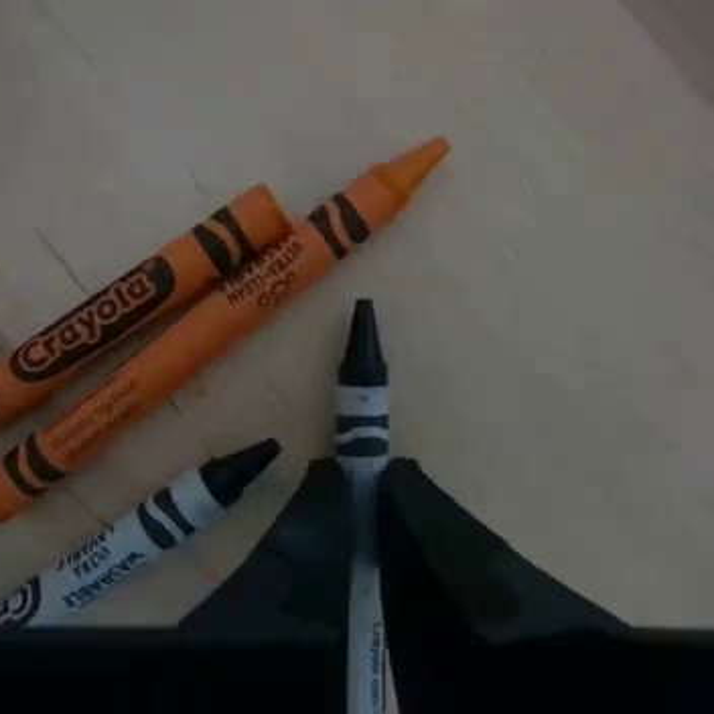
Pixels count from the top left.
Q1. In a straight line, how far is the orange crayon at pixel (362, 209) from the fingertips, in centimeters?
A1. Roughly 4.4 centimeters.

